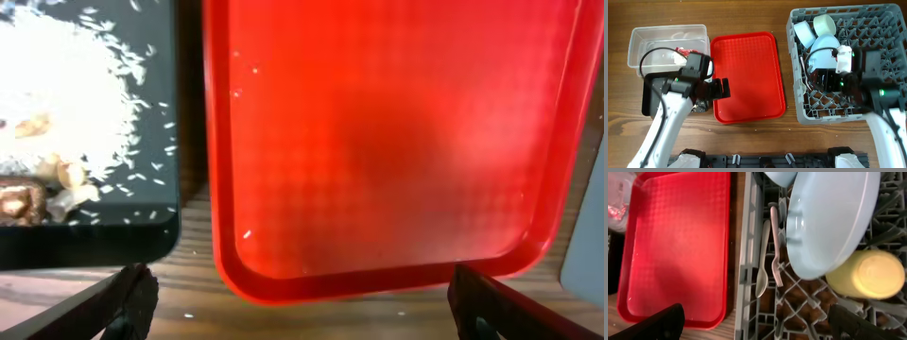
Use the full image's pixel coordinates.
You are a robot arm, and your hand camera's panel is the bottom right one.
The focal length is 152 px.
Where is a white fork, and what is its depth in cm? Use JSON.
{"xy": [776, 241], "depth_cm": 30.5}
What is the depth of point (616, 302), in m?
0.38
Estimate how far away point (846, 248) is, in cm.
13.1
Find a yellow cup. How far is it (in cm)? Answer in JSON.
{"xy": [867, 274], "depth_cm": 17.4}
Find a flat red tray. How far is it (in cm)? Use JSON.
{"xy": [678, 242], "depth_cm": 38.3}
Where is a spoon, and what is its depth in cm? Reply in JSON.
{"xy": [762, 273], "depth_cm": 28.8}
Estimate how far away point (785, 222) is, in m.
0.31
